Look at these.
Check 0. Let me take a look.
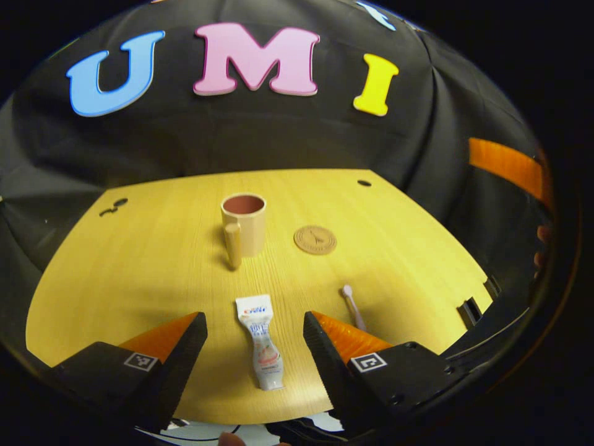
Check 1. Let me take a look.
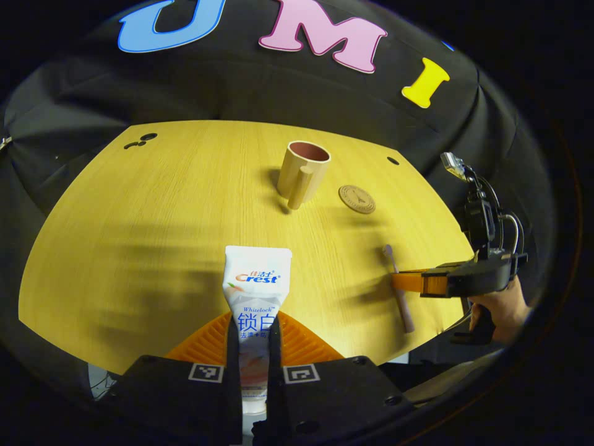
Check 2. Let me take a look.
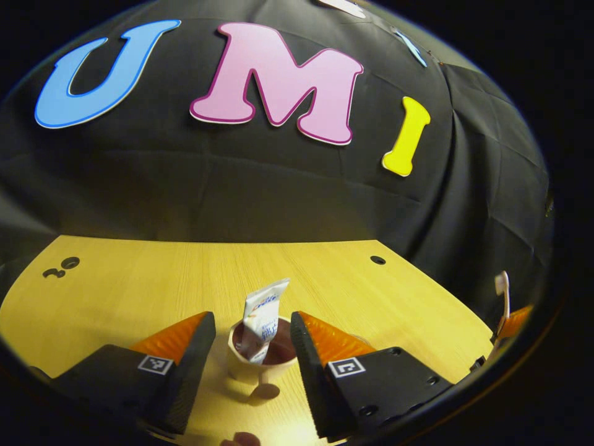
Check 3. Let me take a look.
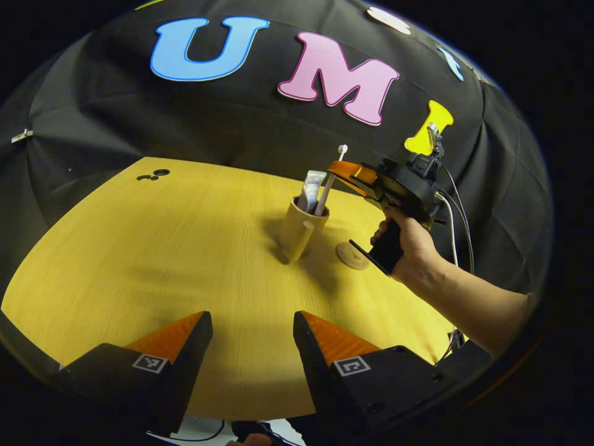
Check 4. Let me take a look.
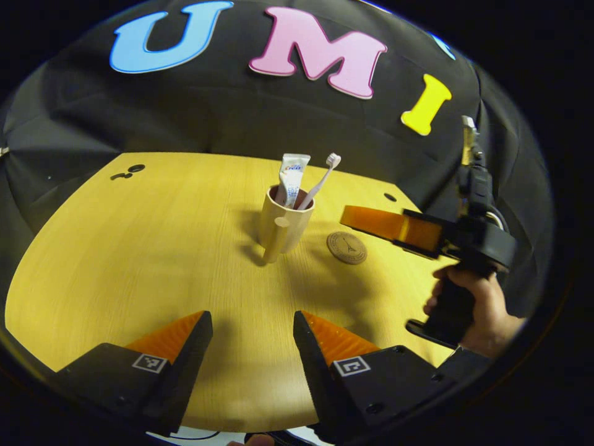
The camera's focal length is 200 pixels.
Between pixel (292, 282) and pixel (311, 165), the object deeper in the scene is pixel (311, 165).
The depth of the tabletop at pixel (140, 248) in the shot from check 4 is 0.244 m.
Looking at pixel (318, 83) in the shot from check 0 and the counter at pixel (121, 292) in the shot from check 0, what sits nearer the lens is the counter at pixel (121, 292) in the shot from check 0.
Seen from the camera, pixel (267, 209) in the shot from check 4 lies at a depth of 0.296 m.
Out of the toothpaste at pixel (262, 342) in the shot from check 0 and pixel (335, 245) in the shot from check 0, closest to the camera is the toothpaste at pixel (262, 342) in the shot from check 0.
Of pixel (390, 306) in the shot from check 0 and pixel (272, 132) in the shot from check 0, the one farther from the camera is pixel (272, 132) in the shot from check 0.
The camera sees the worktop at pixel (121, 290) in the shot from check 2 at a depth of 0.223 m.
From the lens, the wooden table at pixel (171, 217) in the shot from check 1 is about 0.270 m away.
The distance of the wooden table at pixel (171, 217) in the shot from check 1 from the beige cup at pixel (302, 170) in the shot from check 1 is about 0.220 m.
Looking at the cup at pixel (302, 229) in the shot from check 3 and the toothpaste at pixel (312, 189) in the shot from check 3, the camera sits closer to the cup.
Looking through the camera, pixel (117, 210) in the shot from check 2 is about 0.304 m away.
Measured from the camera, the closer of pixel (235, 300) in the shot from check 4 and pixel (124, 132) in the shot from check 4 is pixel (235, 300) in the shot from check 4.
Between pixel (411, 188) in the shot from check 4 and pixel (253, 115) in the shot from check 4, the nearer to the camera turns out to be pixel (253, 115) in the shot from check 4.
